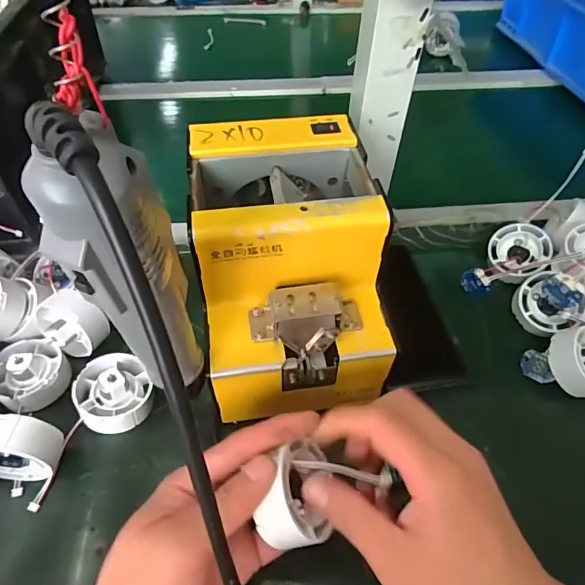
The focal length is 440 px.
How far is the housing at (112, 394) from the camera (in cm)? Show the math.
Endpoints: (71, 394), (153, 394)
True size ≈ 6.1 cm
Apparent size = 153 - 71 = 82 px
Distance = focal length * true size / apparent size = 440 * 6.1 / 82 = 32.7 cm
